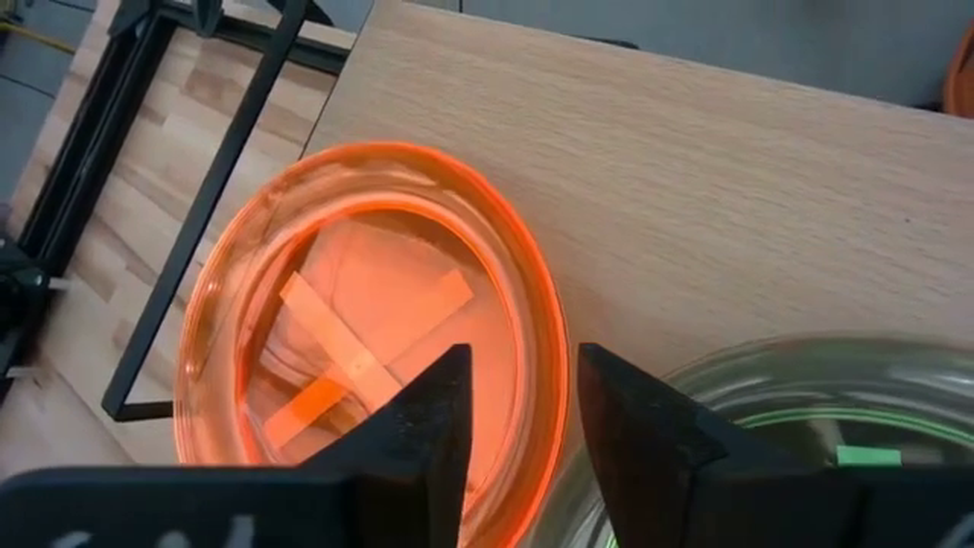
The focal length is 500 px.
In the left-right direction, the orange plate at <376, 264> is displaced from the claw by 5 cm left.
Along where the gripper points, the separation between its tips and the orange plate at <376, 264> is 8 cm.
